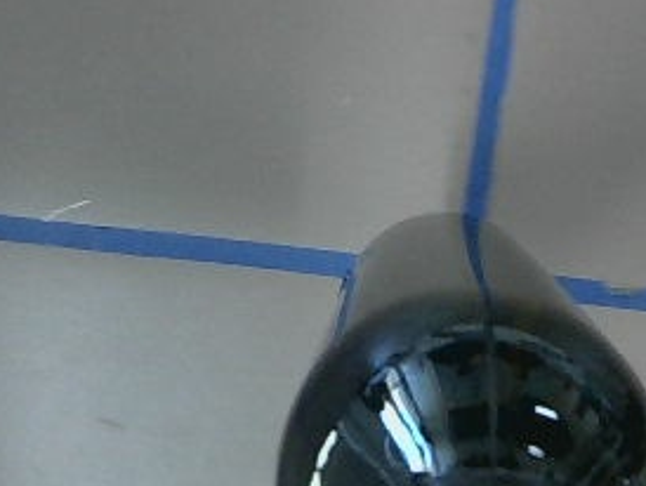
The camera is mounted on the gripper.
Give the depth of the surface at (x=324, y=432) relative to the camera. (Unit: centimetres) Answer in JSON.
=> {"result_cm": 20.2}
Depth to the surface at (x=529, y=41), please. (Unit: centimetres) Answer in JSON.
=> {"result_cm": 40.6}
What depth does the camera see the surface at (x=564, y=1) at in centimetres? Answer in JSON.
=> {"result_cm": 40.2}
